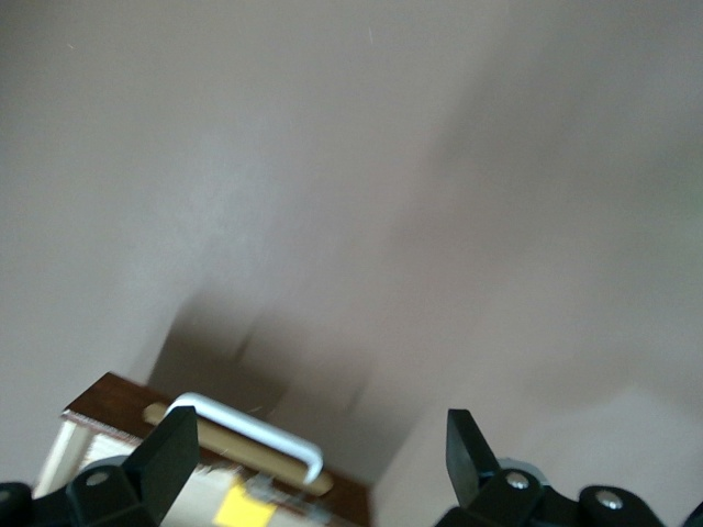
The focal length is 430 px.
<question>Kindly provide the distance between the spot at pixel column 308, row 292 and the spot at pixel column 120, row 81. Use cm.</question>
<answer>32.8 cm</answer>
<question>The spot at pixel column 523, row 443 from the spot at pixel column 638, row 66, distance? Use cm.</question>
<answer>50.6 cm</answer>
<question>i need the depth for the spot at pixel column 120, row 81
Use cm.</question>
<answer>48.1 cm</answer>
